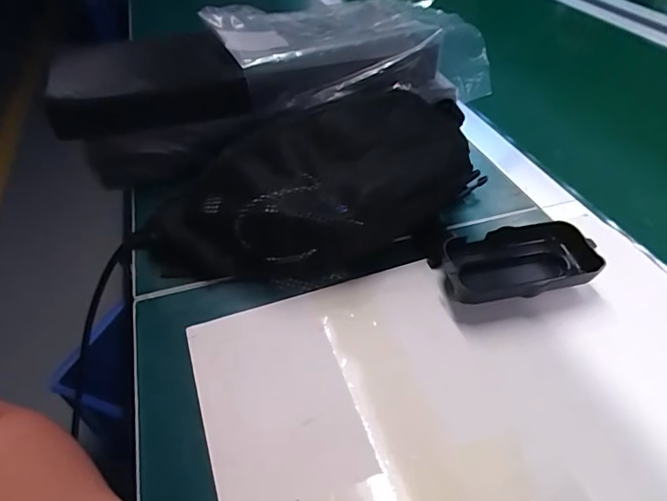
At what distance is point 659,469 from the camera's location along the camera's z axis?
247mm

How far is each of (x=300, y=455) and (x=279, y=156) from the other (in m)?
0.210

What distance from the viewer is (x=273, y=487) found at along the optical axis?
0.238 metres

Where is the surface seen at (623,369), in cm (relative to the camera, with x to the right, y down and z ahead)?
(18.4, 7.6, 28.9)

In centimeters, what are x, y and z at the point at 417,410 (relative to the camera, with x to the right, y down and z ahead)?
(5.1, 9.7, 27.6)

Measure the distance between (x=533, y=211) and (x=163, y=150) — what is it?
13.39 inches

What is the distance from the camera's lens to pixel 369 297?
0.333m

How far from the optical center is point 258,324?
31.4 centimetres

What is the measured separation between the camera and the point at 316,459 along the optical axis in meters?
0.249

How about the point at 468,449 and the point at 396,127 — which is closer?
the point at 468,449

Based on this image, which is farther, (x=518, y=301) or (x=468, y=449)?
(x=518, y=301)

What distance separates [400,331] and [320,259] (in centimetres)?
8.0

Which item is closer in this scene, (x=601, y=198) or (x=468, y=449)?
(x=468, y=449)

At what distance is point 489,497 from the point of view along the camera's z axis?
23.7 cm

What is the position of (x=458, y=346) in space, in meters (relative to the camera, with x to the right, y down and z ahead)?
(0.085, 0.065, 0.309)

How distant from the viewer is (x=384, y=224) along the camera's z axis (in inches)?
14.23

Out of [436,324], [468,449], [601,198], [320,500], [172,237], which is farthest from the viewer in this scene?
[601,198]

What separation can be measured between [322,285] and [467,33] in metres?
0.300

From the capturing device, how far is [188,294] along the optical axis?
33.4 centimetres

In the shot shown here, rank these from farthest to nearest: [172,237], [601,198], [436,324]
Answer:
[601,198], [172,237], [436,324]

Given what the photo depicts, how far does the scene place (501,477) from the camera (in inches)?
9.63

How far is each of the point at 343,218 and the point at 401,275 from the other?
6.3 cm

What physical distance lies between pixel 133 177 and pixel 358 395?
0.899 feet
